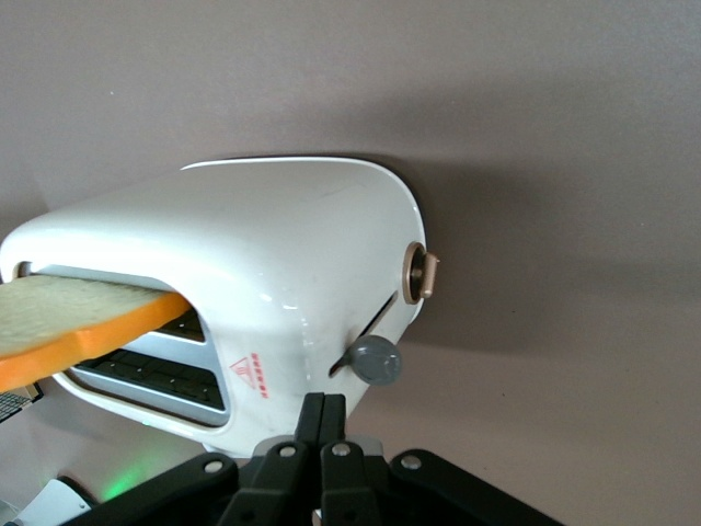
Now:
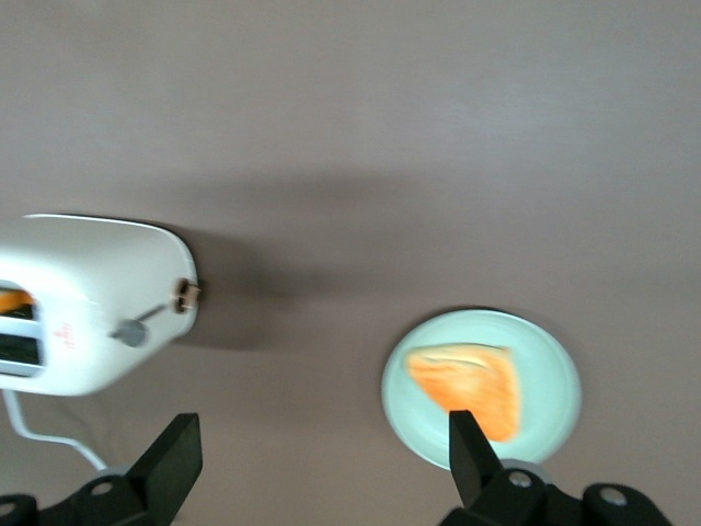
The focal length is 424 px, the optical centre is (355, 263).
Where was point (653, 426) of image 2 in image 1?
out of view
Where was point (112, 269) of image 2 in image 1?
[315, 242]
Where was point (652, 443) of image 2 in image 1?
out of view
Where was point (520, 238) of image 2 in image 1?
out of view
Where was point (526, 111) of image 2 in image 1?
out of view
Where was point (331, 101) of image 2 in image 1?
out of view
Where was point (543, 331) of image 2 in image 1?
out of view
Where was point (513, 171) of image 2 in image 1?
out of view
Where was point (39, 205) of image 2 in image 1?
[197, 150]
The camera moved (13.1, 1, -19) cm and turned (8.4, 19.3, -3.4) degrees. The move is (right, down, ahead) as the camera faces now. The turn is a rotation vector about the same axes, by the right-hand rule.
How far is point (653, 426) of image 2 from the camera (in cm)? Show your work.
In image 1: out of view, so can't triangulate
Depth ≈ 45.5 cm
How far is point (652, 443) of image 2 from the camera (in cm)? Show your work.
In image 1: out of view, so can't triangulate
Depth ≈ 46.0 cm
